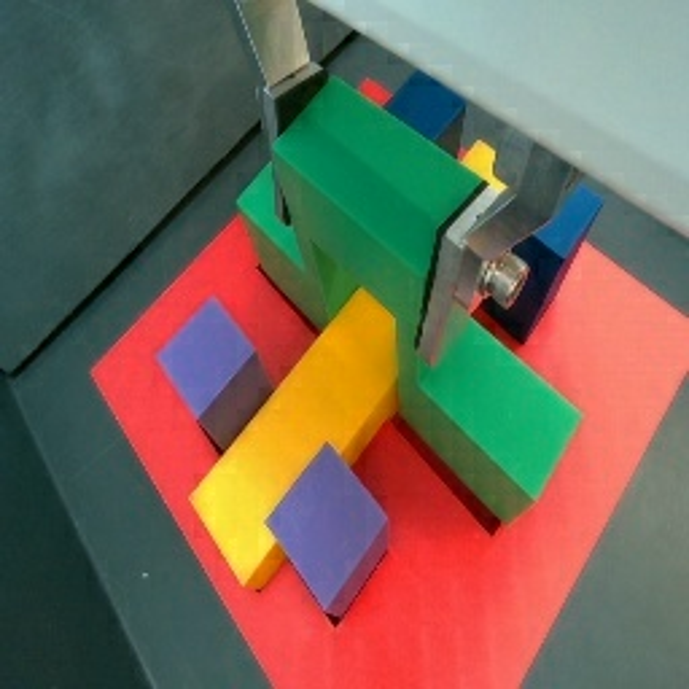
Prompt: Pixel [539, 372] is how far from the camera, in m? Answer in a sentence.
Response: Seen from the camera, pixel [539, 372] lies at a depth of 0.208 m.

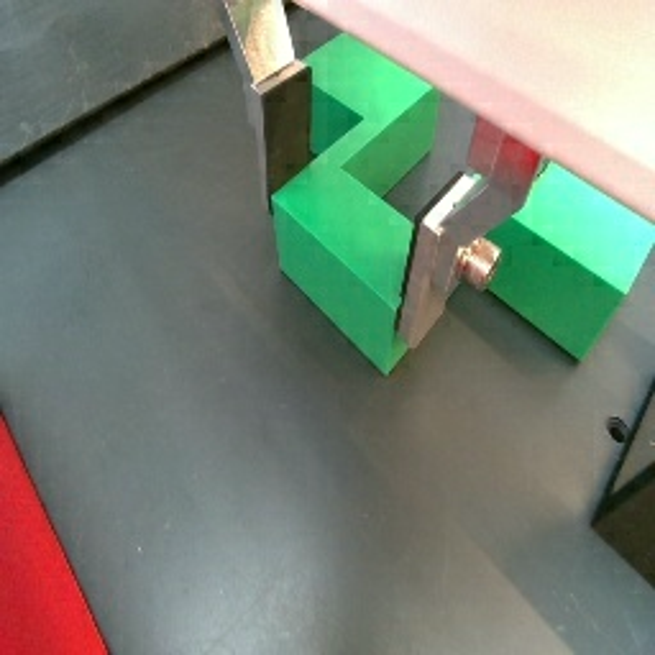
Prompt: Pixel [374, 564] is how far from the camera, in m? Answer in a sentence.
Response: Seen from the camera, pixel [374, 564] lies at a depth of 0.121 m.

